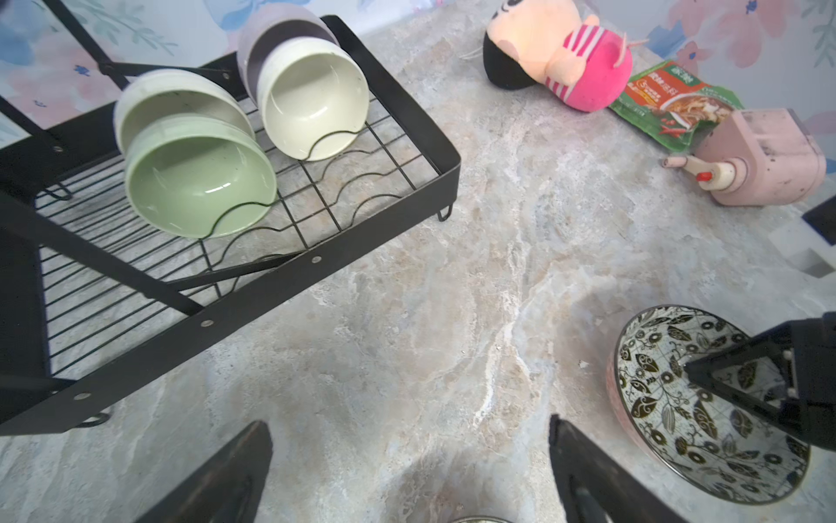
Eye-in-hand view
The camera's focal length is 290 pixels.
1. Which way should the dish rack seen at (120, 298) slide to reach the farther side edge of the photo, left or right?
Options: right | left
right
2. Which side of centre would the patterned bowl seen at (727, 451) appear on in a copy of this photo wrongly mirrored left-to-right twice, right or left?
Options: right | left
right
